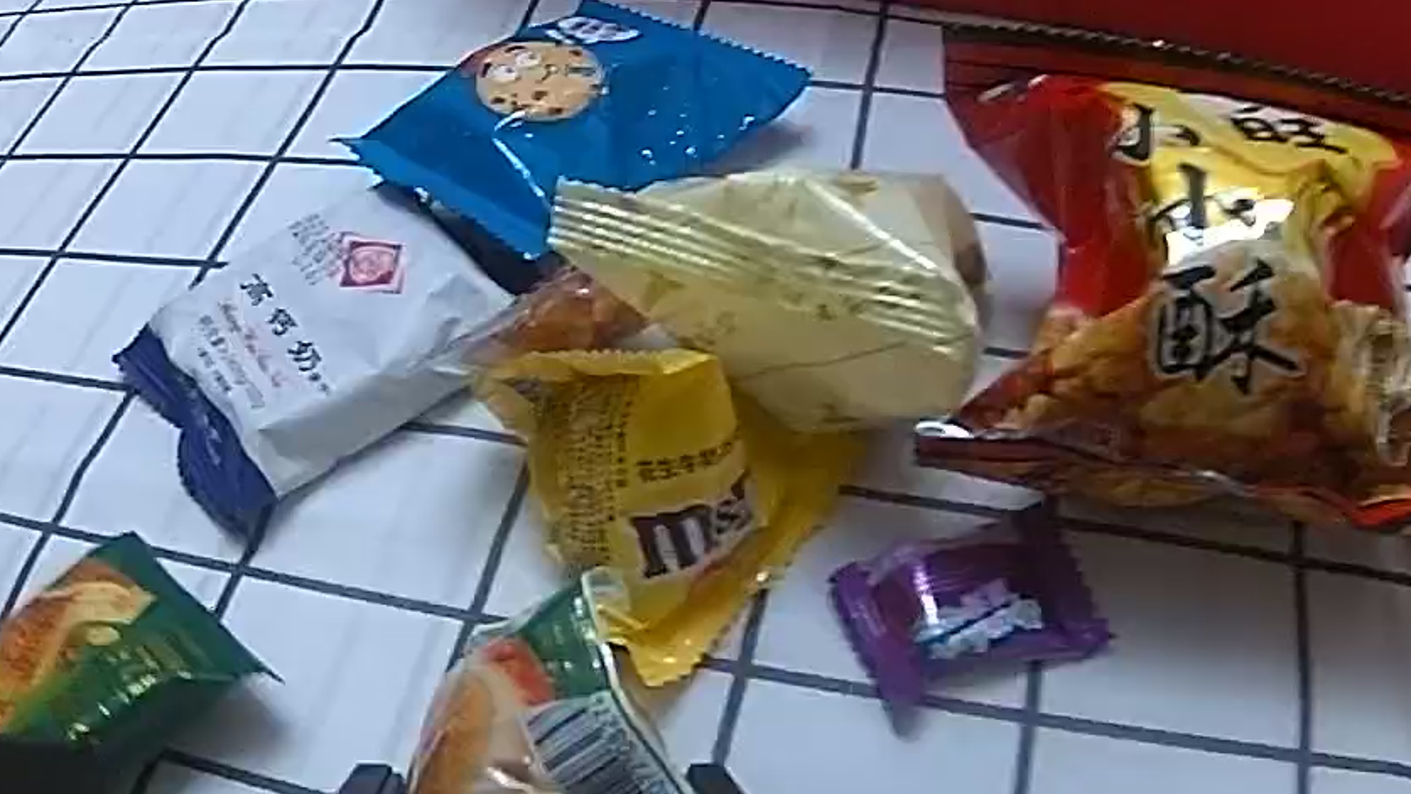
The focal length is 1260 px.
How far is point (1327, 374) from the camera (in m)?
0.157
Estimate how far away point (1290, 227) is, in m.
0.156
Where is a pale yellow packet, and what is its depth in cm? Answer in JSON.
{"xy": [826, 289], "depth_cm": 18.0}
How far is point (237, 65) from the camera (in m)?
0.340
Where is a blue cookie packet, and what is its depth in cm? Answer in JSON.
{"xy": [611, 98], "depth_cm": 25.1}
